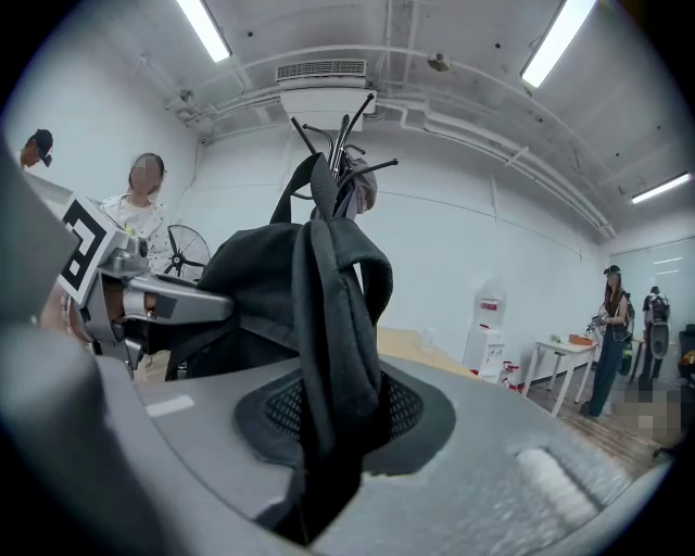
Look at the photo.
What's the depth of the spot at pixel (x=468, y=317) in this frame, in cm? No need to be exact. 142
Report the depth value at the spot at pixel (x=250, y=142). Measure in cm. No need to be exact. 170
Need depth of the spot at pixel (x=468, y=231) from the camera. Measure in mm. 1497
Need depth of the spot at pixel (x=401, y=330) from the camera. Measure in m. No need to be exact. 1.42
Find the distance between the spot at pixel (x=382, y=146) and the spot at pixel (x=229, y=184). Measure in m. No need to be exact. 1.97
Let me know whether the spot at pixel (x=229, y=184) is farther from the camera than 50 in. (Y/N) Y.
